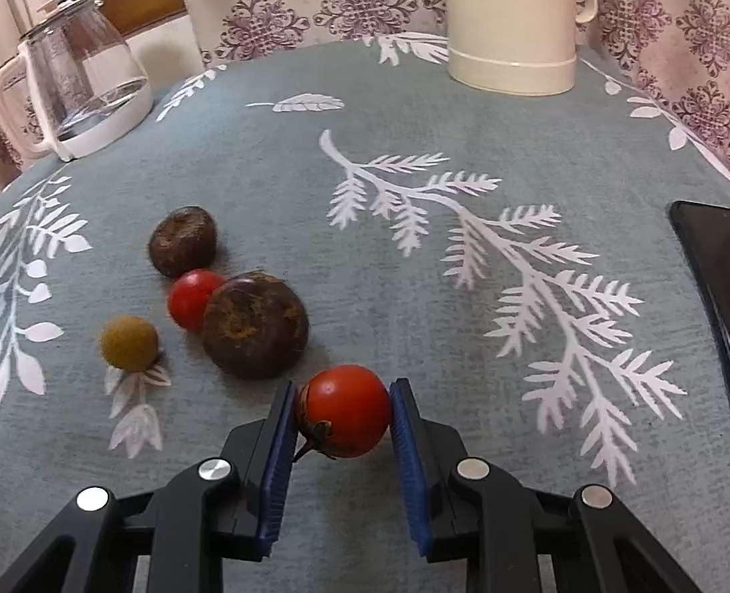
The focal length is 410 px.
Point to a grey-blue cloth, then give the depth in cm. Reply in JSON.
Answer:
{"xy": [415, 113], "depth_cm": 29.0}

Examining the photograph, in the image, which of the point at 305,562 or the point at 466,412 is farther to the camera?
the point at 466,412

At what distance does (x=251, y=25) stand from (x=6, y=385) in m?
0.552

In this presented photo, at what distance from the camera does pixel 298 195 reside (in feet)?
0.782

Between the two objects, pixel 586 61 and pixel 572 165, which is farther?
pixel 586 61

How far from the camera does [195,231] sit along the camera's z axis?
0.662ft

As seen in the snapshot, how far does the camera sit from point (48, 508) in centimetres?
12.2

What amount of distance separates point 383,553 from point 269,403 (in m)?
0.071

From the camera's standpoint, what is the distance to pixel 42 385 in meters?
0.170

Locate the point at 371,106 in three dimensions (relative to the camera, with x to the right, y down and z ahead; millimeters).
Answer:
(7, -153, 308)

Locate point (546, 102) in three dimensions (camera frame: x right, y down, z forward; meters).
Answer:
(0.150, -0.156, 0.286)

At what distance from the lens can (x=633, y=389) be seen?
0.422 ft

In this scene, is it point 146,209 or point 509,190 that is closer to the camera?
point 509,190

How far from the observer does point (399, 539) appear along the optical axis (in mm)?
110

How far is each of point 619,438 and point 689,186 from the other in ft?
0.605

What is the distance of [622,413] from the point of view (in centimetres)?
12.3

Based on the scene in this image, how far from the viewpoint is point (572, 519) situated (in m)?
0.064
